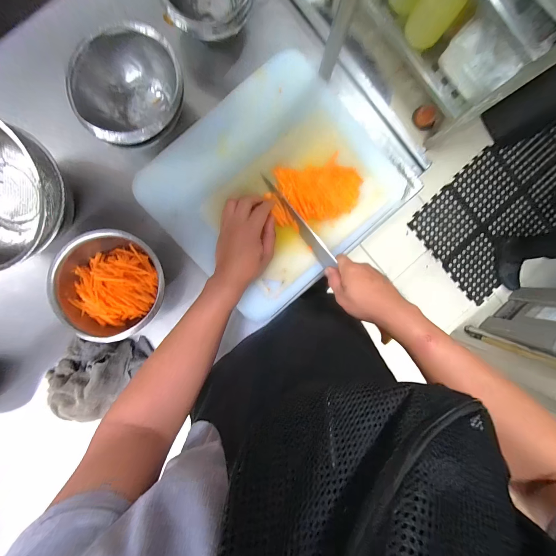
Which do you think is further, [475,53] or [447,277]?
[447,277]

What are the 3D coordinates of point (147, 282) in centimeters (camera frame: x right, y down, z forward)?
(-22.3, 0.9, 45.4)

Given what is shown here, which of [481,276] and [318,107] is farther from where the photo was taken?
[481,276]

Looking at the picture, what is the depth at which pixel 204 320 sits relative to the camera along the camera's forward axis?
1.297ft

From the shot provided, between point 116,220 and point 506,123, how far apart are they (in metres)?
1.840

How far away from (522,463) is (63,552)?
404mm

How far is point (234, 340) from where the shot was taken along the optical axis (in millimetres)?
515

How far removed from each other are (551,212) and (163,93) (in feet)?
6.718

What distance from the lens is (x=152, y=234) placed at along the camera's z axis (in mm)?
511

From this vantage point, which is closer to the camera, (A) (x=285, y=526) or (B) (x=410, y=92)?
(A) (x=285, y=526)

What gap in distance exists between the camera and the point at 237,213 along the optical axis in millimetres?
417

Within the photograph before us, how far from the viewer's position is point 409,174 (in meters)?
0.533

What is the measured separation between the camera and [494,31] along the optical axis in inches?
40.20

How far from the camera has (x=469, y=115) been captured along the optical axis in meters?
1.134

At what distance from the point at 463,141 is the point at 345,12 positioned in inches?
53.64

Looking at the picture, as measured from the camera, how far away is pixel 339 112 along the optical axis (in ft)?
1.643

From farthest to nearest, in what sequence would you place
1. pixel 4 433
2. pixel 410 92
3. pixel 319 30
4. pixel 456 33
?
1. pixel 410 92
2. pixel 456 33
3. pixel 4 433
4. pixel 319 30

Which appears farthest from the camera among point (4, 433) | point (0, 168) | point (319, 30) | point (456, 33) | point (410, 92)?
point (410, 92)

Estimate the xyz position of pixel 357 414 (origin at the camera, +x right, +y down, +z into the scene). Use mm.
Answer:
(56, 97, 189)

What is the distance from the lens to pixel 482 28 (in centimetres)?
101.6

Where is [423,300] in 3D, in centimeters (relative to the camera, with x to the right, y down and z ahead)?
(79.3, 12.5, 144.3)

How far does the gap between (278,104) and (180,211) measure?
26.1 centimetres

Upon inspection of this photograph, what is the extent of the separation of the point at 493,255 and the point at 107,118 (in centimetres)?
181.3
